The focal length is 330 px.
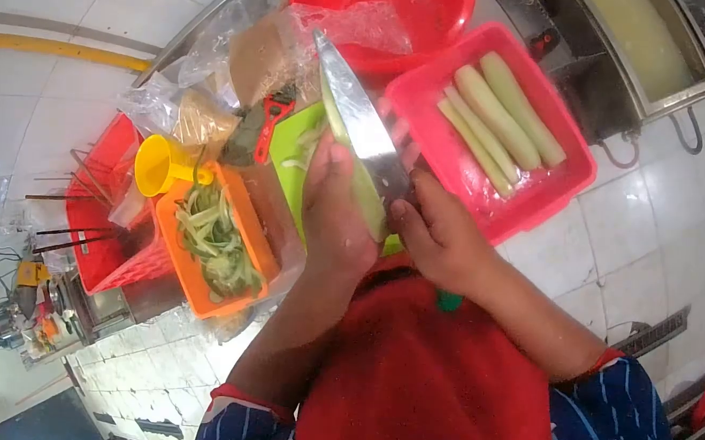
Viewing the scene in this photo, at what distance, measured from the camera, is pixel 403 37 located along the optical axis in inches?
21.53

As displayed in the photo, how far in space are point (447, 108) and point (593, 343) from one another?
0.428 meters

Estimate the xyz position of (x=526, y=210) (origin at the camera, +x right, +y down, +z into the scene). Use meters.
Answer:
(0.281, -0.018, 0.479)

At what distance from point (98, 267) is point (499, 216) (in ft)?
4.413

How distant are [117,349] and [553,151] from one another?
394.2 centimetres

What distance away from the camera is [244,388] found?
1.065 feet

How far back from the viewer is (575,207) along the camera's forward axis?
46.45 inches

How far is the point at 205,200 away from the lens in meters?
0.623

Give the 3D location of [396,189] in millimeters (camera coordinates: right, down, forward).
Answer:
(39, -27, 289)

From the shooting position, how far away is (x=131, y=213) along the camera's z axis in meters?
0.882

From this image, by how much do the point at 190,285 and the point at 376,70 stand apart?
0.620 m

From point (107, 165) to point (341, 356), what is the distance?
1.095m

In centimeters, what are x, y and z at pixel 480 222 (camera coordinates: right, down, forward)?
(22.0, 0.2, 53.6)

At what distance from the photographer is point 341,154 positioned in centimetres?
27.1

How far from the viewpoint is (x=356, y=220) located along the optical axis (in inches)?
11.20

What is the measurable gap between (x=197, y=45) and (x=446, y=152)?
1.710ft

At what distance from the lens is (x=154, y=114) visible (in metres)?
0.581

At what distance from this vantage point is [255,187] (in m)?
0.692
